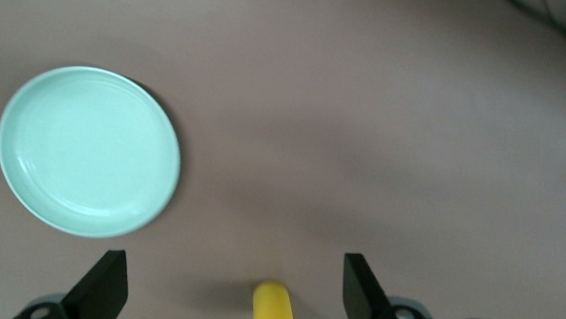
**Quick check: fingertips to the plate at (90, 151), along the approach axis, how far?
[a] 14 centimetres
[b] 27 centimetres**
b

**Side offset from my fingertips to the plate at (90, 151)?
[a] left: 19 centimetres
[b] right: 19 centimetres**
a

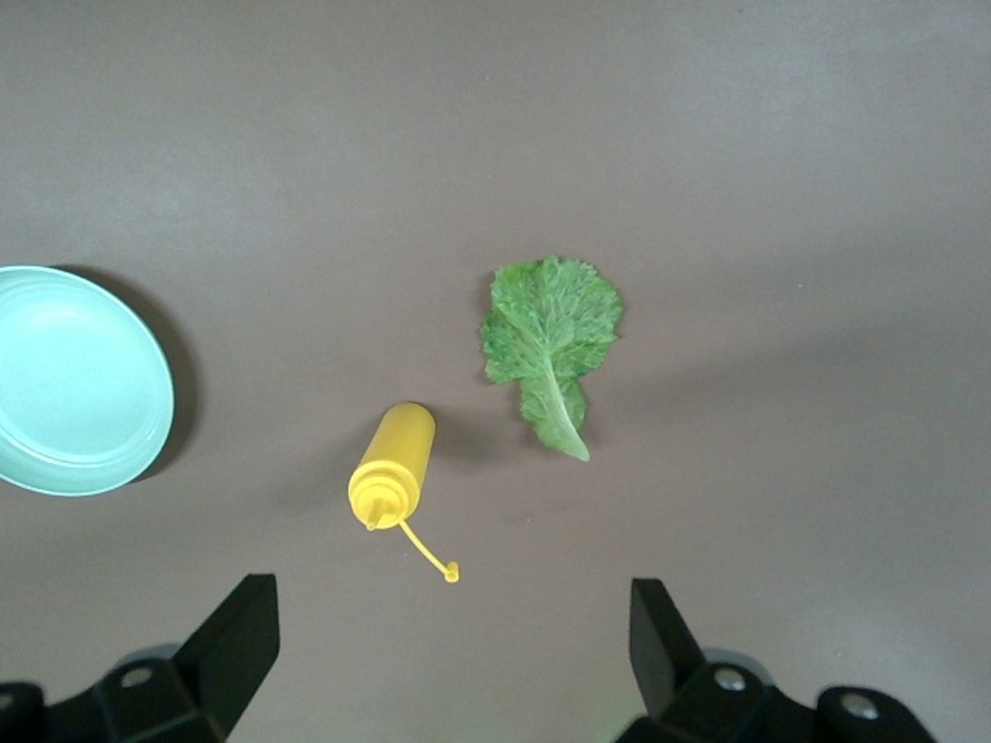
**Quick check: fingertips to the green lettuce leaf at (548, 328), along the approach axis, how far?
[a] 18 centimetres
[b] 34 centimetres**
b

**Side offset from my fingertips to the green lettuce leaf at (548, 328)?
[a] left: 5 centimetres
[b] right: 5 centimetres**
b

